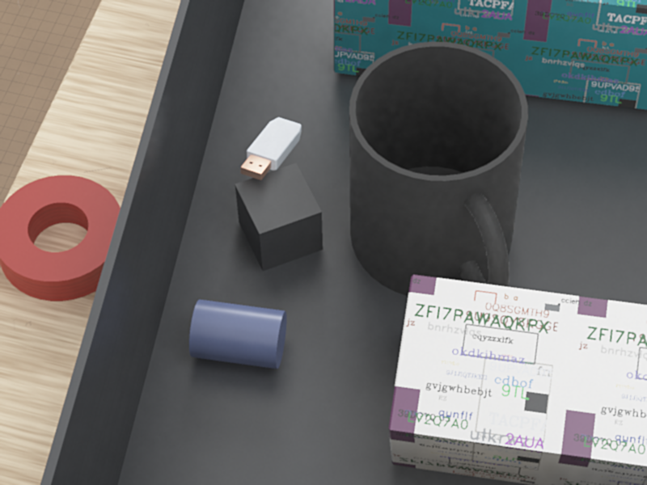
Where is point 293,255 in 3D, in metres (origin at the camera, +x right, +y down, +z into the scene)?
(-0.016, 0.007, 0.900)

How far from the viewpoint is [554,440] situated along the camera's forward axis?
763mm

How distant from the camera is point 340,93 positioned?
96.8 cm

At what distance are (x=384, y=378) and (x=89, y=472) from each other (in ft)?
0.553

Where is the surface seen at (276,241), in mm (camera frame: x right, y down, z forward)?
(-24, -1, 883)

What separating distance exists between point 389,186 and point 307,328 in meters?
0.101

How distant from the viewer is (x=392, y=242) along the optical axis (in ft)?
2.811

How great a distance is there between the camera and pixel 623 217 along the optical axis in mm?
916

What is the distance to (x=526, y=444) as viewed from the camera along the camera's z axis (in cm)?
76.3

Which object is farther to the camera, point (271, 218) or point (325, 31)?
point (325, 31)

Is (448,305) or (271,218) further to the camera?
(271,218)

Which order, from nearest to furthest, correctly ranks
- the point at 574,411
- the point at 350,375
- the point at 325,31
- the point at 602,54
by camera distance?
the point at 574,411
the point at 350,375
the point at 602,54
the point at 325,31

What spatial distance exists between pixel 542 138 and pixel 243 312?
20.8 cm

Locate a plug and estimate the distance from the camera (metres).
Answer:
[271, 148], 0.897 metres

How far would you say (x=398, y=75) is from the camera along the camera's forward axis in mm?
862

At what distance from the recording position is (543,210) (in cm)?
91.9

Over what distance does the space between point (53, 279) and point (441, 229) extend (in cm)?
20.2

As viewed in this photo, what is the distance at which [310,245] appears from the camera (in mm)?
899
